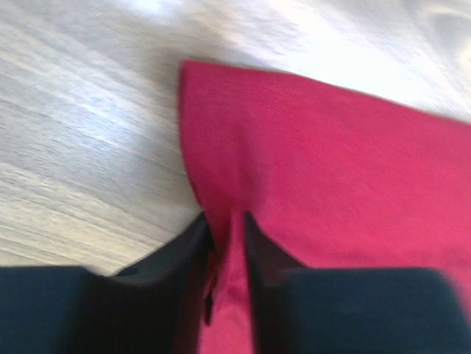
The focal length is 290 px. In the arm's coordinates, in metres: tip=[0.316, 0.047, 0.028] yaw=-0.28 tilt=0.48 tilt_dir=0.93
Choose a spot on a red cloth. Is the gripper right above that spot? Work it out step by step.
Red cloth: at (331, 169)
Going straight down, the gripper lands at: (223, 212)
Offset right in the image ≈ 0.060 m
Offset up in the image ≈ 0.018 m
Image right, in the arm's axes = (cos(yaw), sin(yaw)) = (cos(-0.28), sin(-0.28)) = (0.961, -0.276)
Image up, in the arm's axes = (-sin(yaw), cos(yaw)) = (0.276, 0.961)
Move = offset right × image right + offset up × image up = 0.060 × (0.961, -0.276) + 0.018 × (0.276, 0.961) = (0.063, 0.001) m
Target = tip + move = (0.316, 0.047) + (0.063, 0.001) = (0.379, 0.048) m
Distance to move = √(0.063² + 0.001²) = 0.063 m
Lined up (within 0.02 m)? 0.063 ≥ 0.02, so no
